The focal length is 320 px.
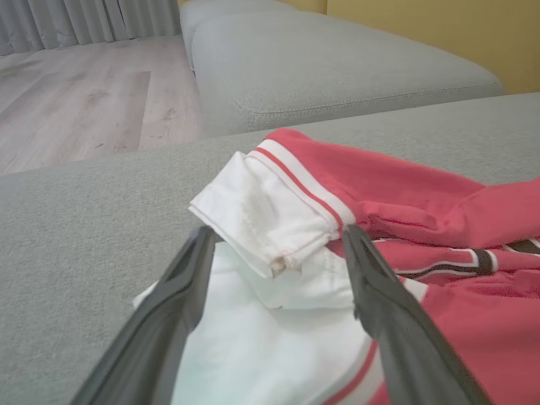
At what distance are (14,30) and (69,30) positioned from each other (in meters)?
0.457

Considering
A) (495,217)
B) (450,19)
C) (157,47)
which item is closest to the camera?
(495,217)

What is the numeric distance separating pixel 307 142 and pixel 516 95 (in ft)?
1.272

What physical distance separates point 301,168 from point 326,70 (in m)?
0.480

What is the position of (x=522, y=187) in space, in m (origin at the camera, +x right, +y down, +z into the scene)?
(0.160, -0.010, 0.196)

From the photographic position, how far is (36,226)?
25.2cm

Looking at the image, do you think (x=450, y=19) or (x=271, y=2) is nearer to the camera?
(x=450, y=19)

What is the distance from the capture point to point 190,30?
1.580m

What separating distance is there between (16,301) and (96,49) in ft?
10.542

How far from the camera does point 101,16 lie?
299.4 cm

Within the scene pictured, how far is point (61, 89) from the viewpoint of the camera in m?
1.894

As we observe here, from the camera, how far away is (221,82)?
68.1 cm

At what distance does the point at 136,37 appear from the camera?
3.129 m

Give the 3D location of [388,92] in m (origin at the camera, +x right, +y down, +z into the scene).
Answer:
(0.209, -0.193, 0.564)

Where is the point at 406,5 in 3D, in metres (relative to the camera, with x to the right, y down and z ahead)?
(0.396, -0.570, 0.923)

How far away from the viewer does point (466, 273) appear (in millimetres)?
158

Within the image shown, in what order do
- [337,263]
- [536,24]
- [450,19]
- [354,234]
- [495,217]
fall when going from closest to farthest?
1. [354,234]
2. [337,263]
3. [495,217]
4. [536,24]
5. [450,19]

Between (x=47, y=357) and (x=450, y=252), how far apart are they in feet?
0.690

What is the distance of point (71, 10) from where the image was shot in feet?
9.530

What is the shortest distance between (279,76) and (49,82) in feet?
6.763

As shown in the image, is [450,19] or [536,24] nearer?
[536,24]

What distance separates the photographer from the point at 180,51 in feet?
8.300

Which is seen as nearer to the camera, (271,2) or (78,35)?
(271,2)
